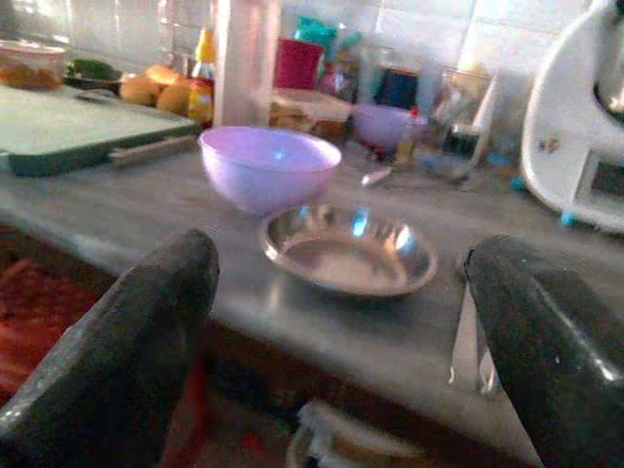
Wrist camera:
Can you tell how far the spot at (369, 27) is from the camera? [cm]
82.0
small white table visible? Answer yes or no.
no
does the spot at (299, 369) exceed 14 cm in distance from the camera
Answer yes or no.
yes
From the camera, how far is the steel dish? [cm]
34.2
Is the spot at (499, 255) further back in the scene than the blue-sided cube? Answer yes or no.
not in frame
